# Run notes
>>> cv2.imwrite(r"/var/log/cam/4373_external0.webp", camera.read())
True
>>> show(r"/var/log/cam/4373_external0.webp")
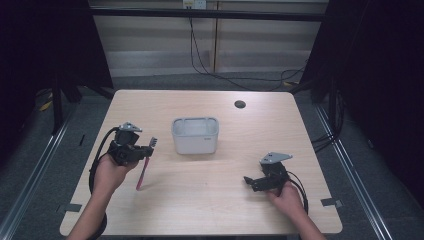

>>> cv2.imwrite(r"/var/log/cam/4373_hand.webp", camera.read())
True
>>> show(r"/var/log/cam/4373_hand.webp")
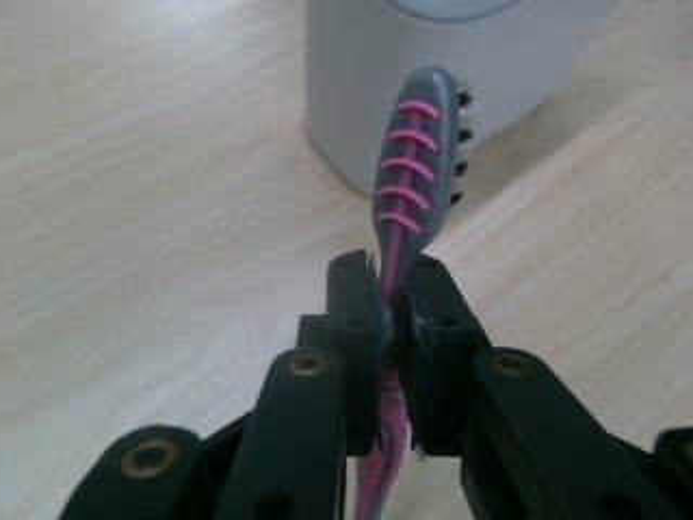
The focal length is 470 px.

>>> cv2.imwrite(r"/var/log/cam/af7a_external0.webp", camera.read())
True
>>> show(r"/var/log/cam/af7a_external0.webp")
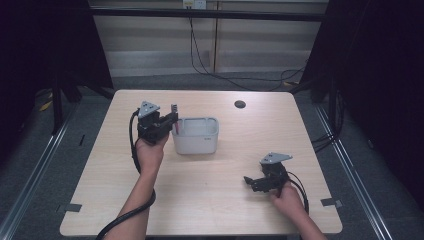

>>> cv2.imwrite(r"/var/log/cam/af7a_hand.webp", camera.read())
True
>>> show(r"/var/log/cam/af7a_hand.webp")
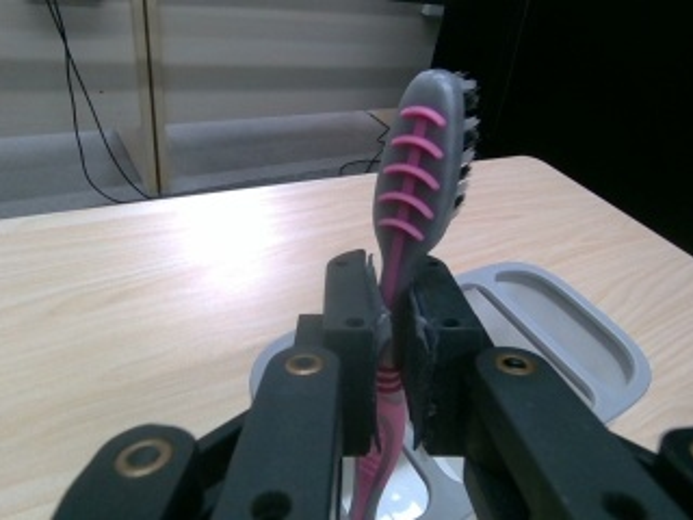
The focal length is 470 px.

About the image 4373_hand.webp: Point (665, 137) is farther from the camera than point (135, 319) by 7.5 cm.
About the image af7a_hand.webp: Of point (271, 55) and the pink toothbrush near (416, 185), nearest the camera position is the pink toothbrush near (416, 185).
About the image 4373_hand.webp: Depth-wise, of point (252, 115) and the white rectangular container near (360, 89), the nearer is the white rectangular container near (360, 89).
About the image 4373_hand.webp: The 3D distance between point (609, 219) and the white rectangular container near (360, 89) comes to 16.0 cm.
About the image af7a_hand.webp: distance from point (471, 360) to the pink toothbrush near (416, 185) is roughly 3.2 cm
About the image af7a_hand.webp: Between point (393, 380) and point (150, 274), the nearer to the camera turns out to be point (393, 380).
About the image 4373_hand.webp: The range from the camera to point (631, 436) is 20.9 cm.
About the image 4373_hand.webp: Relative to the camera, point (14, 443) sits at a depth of 18.2 cm.
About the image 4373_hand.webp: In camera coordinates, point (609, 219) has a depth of 25.2 cm.
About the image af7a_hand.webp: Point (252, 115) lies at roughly 154.1 cm from the camera.
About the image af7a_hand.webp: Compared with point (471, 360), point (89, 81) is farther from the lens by 114.7 cm.
